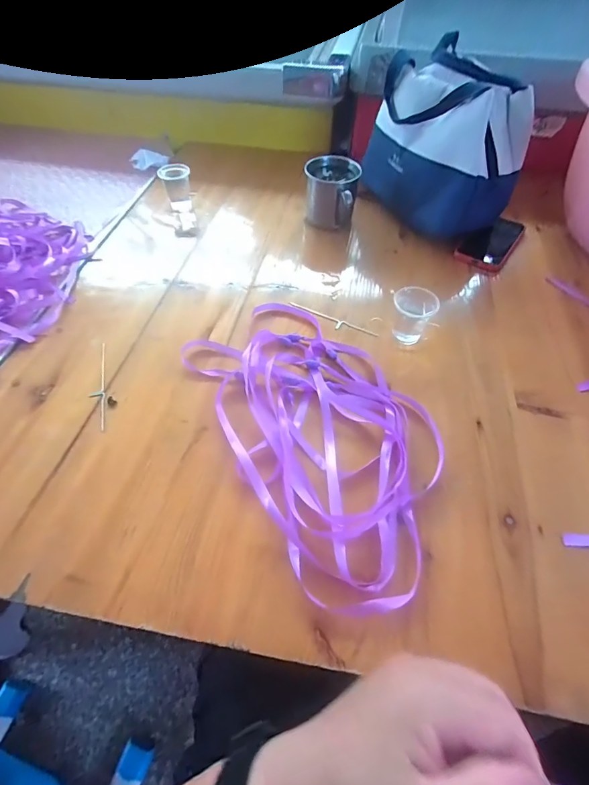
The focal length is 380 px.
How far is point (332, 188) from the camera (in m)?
0.549
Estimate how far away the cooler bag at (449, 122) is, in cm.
57.0
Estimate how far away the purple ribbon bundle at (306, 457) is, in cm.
38.6
